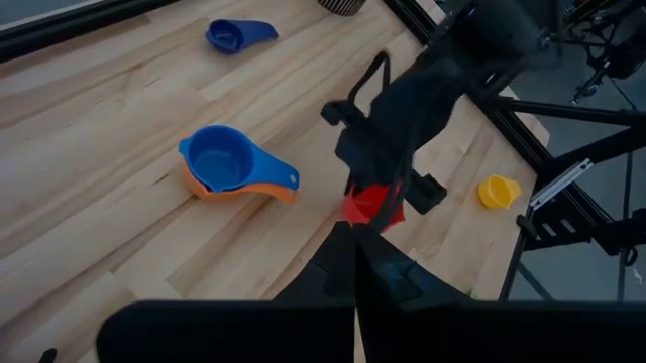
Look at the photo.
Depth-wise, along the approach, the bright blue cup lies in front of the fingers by 0.281 m.
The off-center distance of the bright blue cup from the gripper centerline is 0.138 m left.
